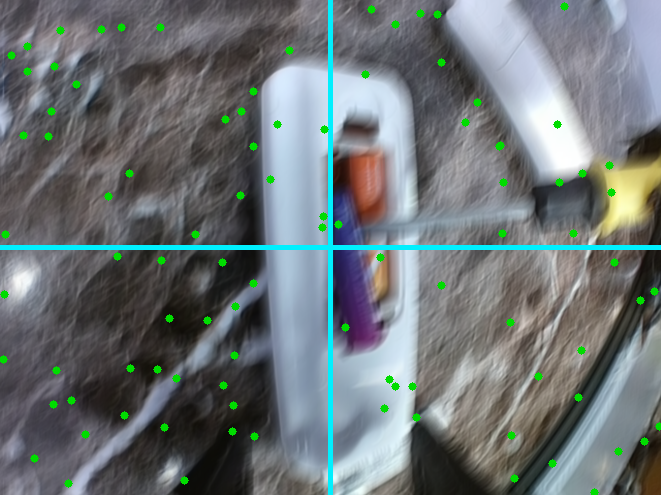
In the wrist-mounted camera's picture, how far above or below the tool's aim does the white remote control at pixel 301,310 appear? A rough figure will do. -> 0.04m up
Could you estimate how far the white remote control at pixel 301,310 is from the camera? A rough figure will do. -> ~0.09m
